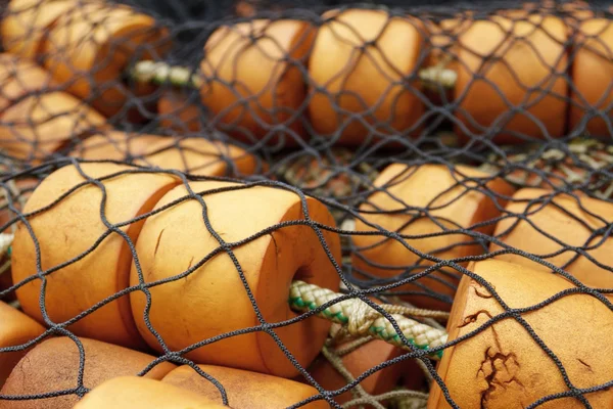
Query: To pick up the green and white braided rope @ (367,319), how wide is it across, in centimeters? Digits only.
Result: 2.0
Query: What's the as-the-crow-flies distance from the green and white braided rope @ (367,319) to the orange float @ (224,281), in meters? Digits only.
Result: 0.098
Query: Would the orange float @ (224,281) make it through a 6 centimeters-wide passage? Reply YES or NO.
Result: NO
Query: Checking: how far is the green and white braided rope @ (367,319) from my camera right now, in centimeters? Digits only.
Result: 59.7
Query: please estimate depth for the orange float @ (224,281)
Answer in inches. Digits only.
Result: 22.8
